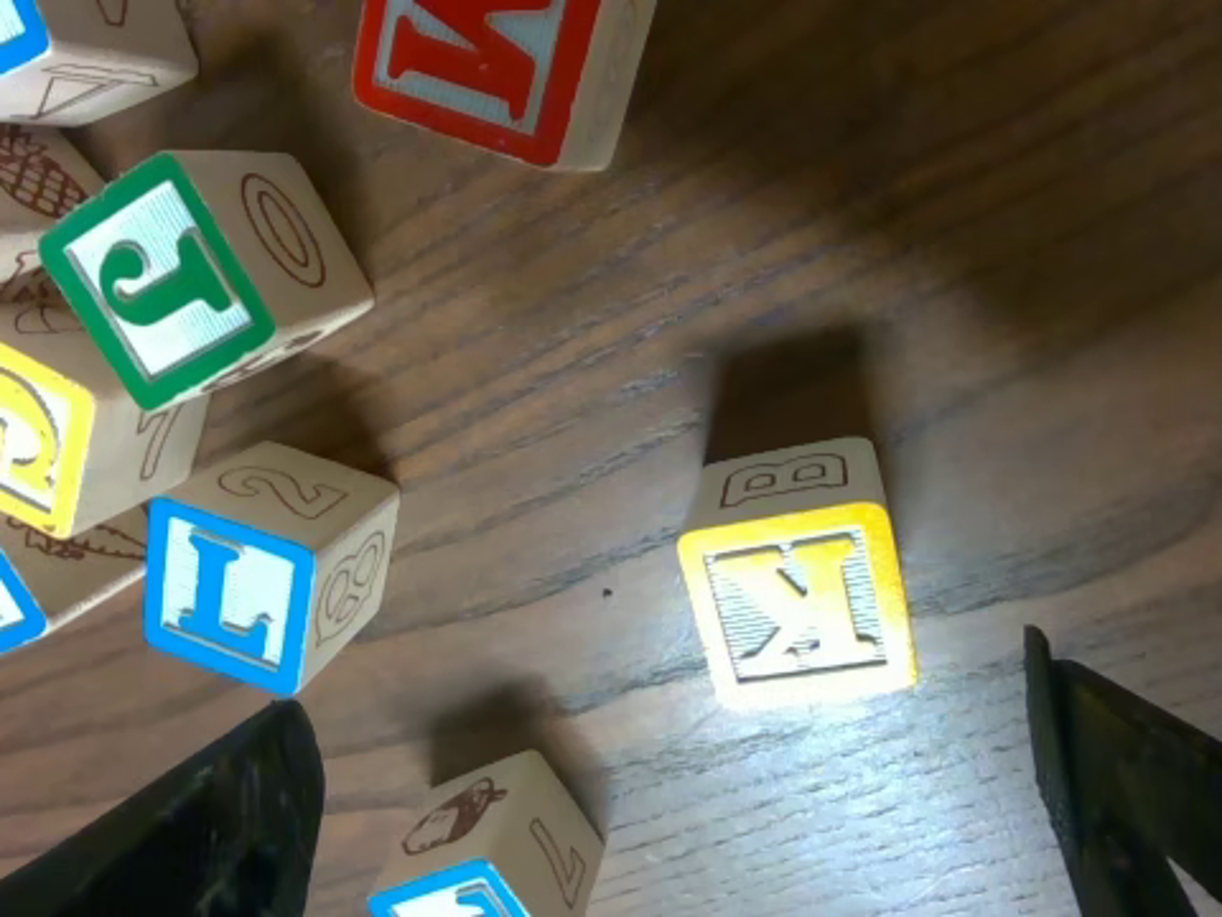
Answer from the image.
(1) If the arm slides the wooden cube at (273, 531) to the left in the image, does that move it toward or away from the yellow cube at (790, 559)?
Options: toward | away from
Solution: away from
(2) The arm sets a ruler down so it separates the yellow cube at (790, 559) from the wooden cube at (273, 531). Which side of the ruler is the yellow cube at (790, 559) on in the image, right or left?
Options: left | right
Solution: right
